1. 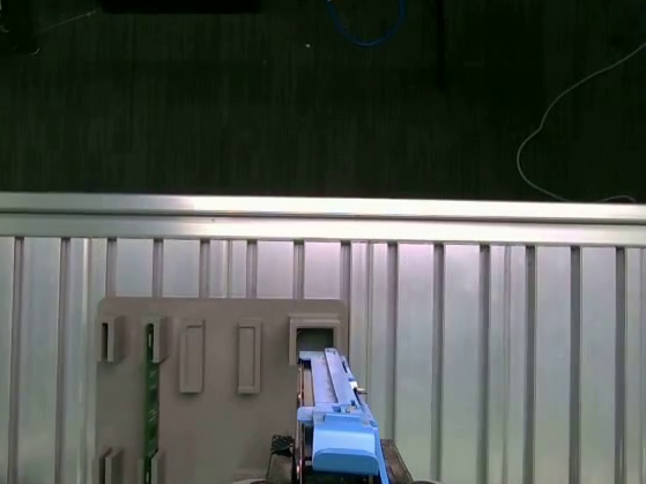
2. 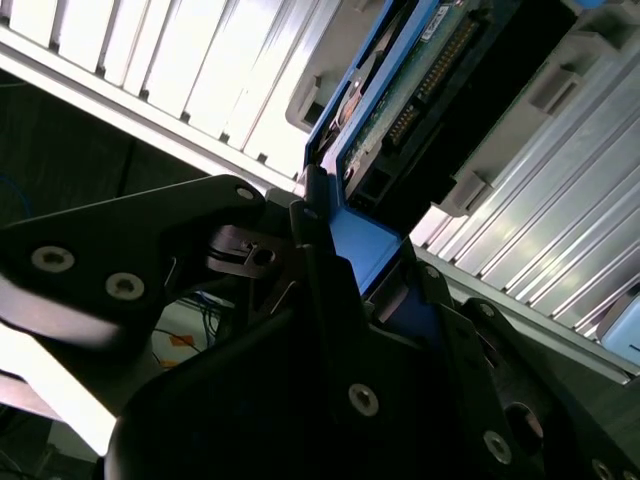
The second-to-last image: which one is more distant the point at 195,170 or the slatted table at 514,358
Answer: the point at 195,170
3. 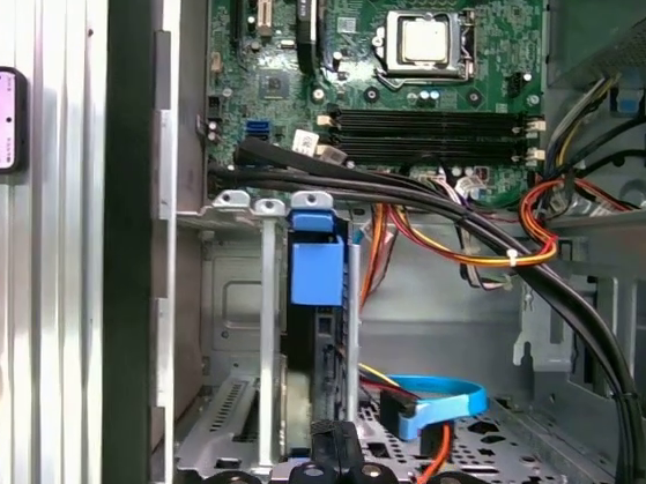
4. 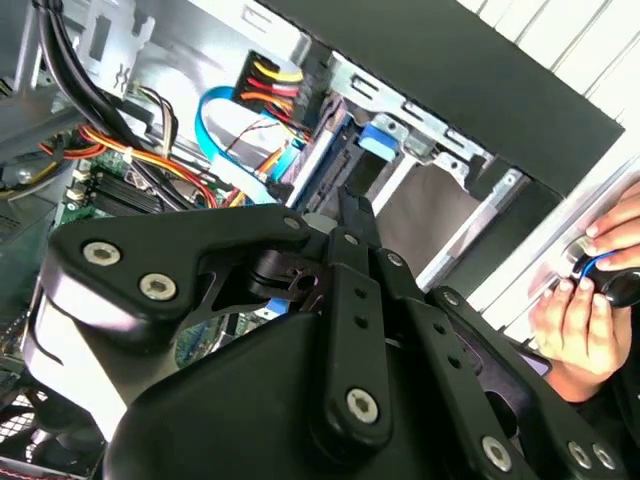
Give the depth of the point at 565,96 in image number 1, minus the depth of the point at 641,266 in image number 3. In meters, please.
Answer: 1.03 metres
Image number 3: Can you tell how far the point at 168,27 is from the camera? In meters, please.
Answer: roughly 0.19 metres
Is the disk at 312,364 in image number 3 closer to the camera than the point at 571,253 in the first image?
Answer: yes
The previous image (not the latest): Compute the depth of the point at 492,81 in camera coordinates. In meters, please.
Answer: roughly 0.34 metres
